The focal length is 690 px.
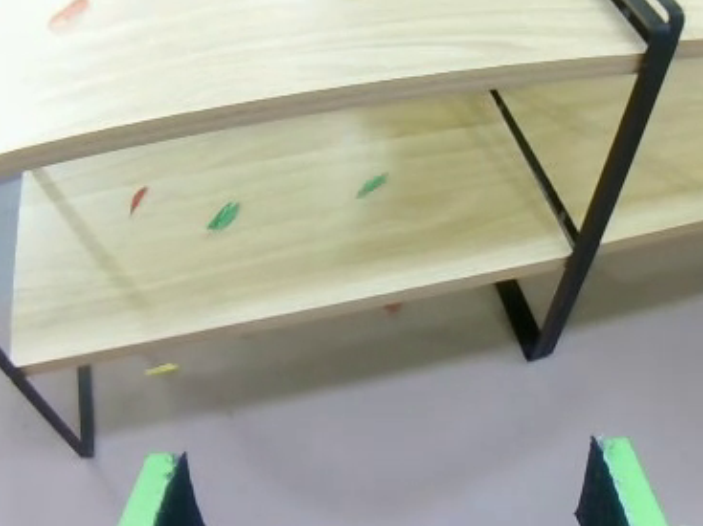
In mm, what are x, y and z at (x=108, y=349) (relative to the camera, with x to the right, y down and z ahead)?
(-161, 56, 438)

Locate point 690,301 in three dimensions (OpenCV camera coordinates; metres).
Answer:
(0.338, 0.037, 0.637)

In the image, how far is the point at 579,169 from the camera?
1.717 feet

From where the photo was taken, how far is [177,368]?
60.7 centimetres

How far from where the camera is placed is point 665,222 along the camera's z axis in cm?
49.0

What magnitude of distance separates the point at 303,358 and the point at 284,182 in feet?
0.566

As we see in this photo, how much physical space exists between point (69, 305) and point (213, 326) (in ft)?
0.352

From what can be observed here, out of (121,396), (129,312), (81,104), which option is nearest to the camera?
(81,104)

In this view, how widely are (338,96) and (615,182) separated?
19.7cm

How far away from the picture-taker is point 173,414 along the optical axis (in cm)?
58.2

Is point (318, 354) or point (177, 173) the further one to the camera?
point (318, 354)

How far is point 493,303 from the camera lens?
64.1 centimetres

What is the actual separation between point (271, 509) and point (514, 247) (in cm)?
28.1

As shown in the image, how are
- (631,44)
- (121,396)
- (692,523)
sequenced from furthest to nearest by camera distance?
(121,396), (692,523), (631,44)

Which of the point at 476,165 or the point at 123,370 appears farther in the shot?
the point at 123,370

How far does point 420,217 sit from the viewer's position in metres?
0.496

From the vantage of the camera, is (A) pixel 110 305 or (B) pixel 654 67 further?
(A) pixel 110 305

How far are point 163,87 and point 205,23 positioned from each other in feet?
0.169

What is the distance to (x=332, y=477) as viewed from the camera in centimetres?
54.8

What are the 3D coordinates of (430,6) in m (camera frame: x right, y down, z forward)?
(0.041, -0.135, 0.347)

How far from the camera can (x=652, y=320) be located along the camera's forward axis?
2.052 ft

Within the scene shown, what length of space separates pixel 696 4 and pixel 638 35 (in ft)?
0.203

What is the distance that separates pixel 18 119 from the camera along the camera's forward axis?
0.305 metres
